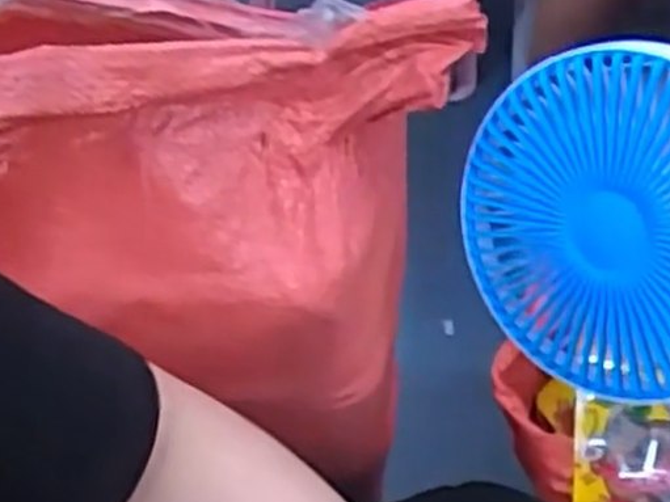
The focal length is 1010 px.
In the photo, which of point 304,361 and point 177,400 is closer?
point 177,400

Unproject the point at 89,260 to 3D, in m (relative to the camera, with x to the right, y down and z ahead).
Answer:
(-0.112, 0.004, 0.470)

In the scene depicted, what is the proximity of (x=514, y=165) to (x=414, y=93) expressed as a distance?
0.254 ft

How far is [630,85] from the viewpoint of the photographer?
47.4cm

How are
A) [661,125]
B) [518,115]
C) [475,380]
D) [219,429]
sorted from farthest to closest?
[475,380] > [518,115] > [661,125] > [219,429]

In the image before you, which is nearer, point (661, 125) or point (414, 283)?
point (661, 125)

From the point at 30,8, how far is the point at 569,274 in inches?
11.31

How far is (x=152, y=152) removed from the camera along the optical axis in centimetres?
45.2

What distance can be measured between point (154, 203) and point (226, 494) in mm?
157

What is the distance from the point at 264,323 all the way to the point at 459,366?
836 mm

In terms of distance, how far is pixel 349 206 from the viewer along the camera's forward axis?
47.2 cm

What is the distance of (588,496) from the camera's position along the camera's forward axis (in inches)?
26.14

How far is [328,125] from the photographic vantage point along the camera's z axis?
45.8cm

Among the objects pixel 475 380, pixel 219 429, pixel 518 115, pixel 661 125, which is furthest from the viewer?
pixel 475 380

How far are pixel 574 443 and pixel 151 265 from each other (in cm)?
35.9

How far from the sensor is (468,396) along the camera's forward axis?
128.9 centimetres

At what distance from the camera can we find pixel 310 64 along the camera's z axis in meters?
0.448

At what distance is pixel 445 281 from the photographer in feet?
4.189

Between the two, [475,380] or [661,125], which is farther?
[475,380]

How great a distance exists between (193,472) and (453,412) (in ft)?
3.189

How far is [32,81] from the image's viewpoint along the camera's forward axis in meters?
0.418

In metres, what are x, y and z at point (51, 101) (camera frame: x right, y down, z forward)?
(-0.116, -0.061, 0.419)

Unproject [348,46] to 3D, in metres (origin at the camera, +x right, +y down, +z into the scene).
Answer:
(0.006, -0.091, 0.448)
